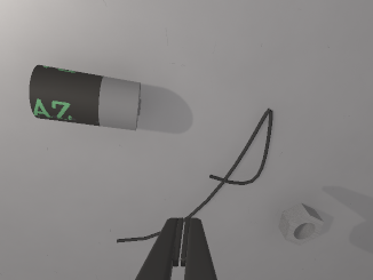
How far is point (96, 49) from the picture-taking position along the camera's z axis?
0.195 metres

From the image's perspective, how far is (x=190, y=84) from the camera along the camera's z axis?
0.689ft

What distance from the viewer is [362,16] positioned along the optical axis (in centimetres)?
19.9

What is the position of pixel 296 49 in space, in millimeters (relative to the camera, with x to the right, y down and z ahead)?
(84, -67, 205)

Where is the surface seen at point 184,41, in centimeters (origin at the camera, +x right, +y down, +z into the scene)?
(0.0, -6.7, 19.7)

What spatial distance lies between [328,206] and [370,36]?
172 millimetres

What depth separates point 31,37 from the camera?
0.621 ft

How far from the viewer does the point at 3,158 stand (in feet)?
0.729

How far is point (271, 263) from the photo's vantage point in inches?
12.34

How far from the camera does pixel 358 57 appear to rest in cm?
21.2

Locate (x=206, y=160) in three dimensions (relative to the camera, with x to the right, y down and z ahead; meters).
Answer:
(0.019, 0.019, 0.240)

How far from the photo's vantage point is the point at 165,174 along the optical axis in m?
0.242

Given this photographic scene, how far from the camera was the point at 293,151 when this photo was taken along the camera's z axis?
0.244 metres
